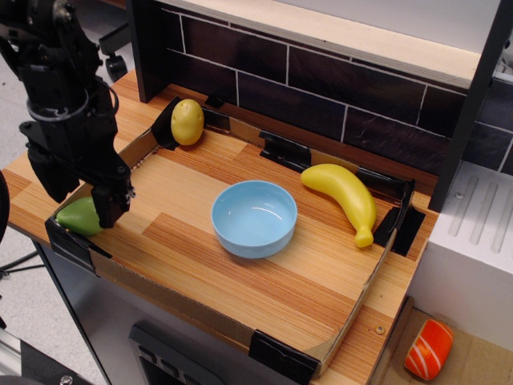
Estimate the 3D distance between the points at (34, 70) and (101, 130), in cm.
7.2
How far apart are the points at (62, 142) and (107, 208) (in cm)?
6.0
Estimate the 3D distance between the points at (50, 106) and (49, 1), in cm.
7.6
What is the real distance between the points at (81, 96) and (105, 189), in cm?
7.0
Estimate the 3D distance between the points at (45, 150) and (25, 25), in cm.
14.7
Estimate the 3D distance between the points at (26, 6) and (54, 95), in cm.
7.0
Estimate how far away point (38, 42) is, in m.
0.260
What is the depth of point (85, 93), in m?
0.321
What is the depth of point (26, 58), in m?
0.302
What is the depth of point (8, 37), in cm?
24.2
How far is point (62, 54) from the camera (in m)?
0.308
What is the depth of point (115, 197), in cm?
37.0
